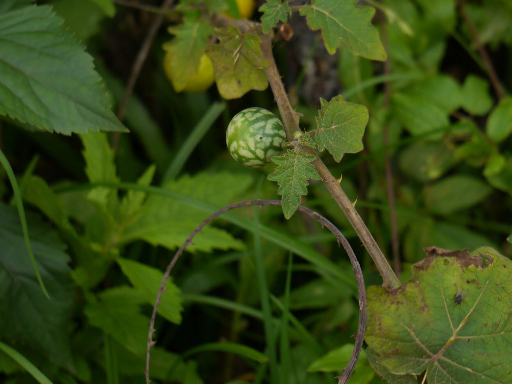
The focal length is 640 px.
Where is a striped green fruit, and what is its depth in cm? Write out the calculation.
Pixel: (255, 136)
Edges: (233, 156), (277, 117)
Size in pixels = sqrt((277 - 233)^2 + (156 - 117)^2) = 59 px
Real size ≈ 2.2 cm
Depth = focal length * real size / size in pixels = 640 * 2.2 / 59 = 23.9 cm
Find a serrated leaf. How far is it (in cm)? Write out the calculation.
Pixel: (185, 218)
Edges: (122, 243), (251, 181)
Size in pixels = sqrt((251 - 122)^2 + (243 - 181)^2) = 143 px
Real size ≈ 7.5 cm
Depth = focal length * real size / size in pixels = 640 * 7.5 / 143 = 33.6 cm
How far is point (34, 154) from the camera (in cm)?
45.3
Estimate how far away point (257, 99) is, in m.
0.463
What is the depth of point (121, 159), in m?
0.430
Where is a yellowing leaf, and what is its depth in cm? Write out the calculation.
Pixel: (187, 49)
Edges: (176, 90), (196, 19)
Size in pixels = sqrt((196 - 176)^2 + (90 - 19)^2) = 74 px
Real size ≈ 3.5 cm
Depth = focal length * real size / size in pixels = 640 * 3.5 / 74 = 30.3 cm
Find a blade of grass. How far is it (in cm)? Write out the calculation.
Pixel: (242, 223)
Edges: (53, 188), (355, 278)
Size in pixels = sqrt((355 - 53)^2 + (278 - 188)^2) = 315 px
Real size ≈ 15.2 cm
Depth = focal length * real size / size in pixels = 640 * 15.2 / 315 = 30.9 cm
